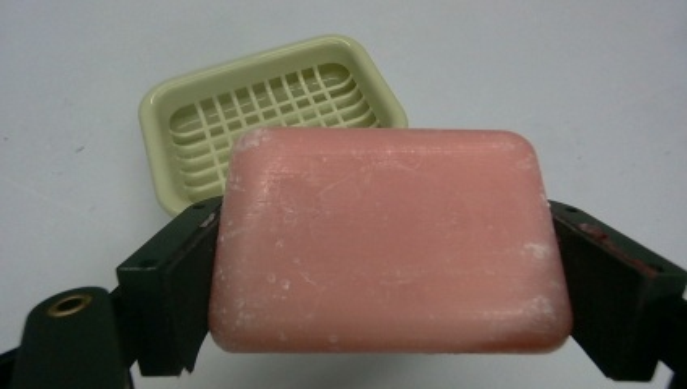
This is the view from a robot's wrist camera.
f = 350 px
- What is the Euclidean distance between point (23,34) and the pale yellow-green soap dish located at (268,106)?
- Straight line: 18.8 cm.
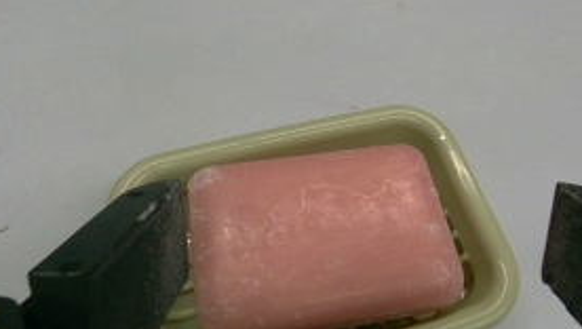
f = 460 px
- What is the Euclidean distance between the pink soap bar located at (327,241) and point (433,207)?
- Straight line: 3.4 cm.
